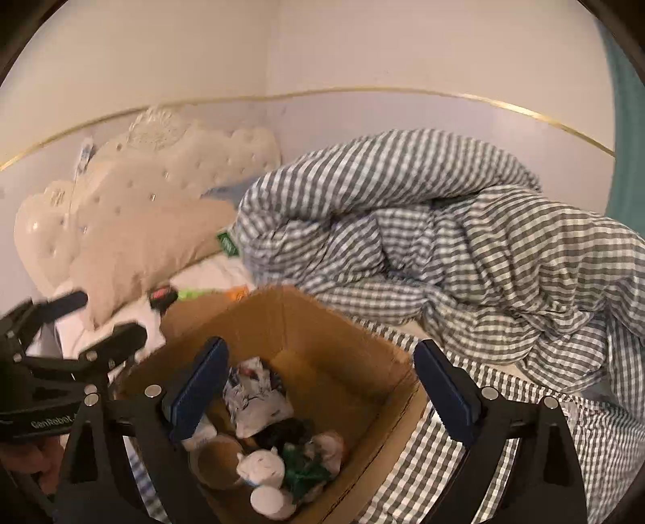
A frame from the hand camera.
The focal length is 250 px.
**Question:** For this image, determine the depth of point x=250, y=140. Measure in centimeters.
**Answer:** approximately 131.7cm

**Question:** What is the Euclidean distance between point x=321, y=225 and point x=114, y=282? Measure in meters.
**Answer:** approximately 0.562m

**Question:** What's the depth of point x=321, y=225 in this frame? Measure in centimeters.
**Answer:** approximately 46.6cm

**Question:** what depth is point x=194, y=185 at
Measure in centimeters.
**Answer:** approximately 107.0cm

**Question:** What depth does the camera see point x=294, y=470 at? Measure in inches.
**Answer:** approximately 8.2in

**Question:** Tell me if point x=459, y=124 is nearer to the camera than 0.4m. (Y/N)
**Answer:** N

